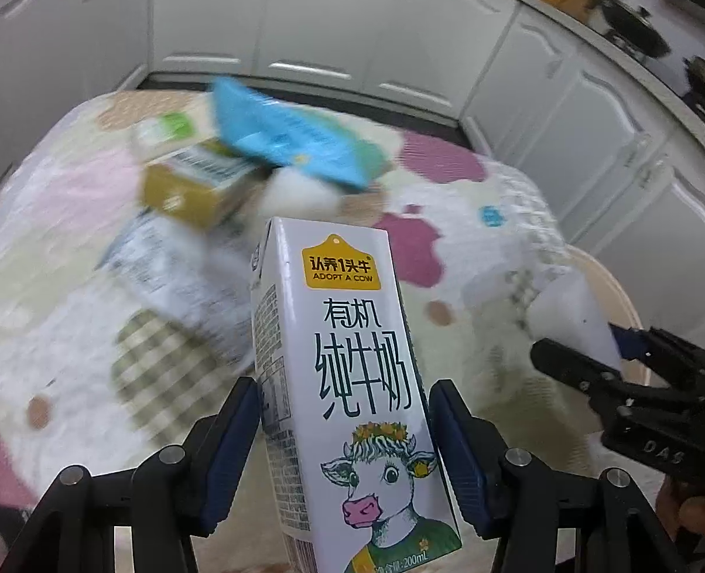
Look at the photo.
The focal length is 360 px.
Comparing the gold box at pixel (197, 187) and the white milk carton at pixel (349, 386), the smaller distance from the camera belongs to the white milk carton.
The photo places the spot at (155, 473) at a depth of 6.5 cm.
The nearer to the camera, of the printed white pouch at pixel (174, 275) and the spot at (191, 446), is the spot at (191, 446).
Between the spot at (347, 286) and the spot at (297, 487), the one that lies farther from the camera is the spot at (347, 286).
